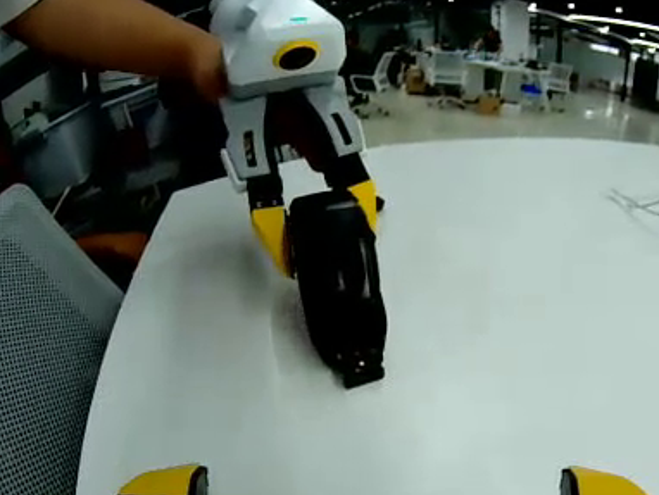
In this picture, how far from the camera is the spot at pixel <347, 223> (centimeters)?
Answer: About 19.5cm from the camera.
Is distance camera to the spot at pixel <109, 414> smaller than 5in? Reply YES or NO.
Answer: NO
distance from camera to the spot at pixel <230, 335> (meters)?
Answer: The depth is 0.243m.
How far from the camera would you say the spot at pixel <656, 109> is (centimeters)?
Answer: About 338.4cm.
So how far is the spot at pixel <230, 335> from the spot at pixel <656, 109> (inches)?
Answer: I'd say 236.1in.
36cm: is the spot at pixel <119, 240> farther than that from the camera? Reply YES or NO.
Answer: YES
